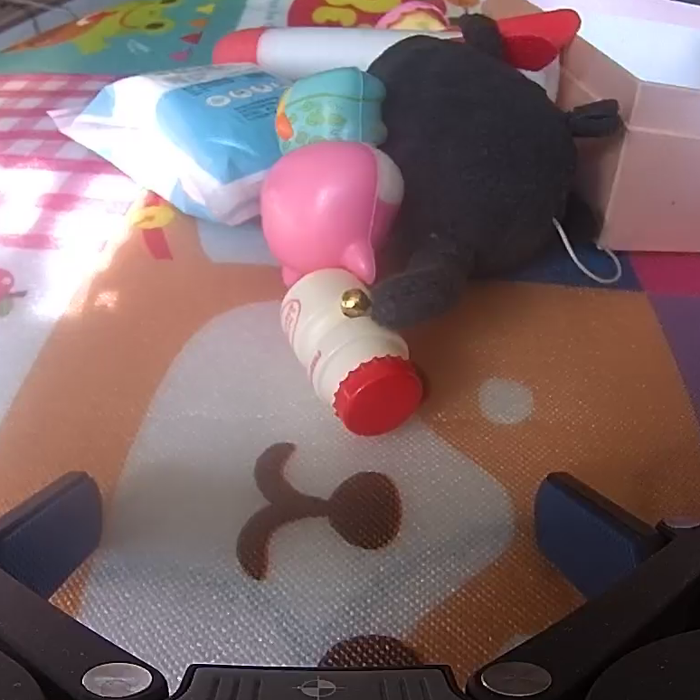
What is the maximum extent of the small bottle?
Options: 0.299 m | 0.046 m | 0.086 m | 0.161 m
0.046 m
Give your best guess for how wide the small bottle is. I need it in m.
0.022 m
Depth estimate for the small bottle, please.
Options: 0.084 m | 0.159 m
0.159 m
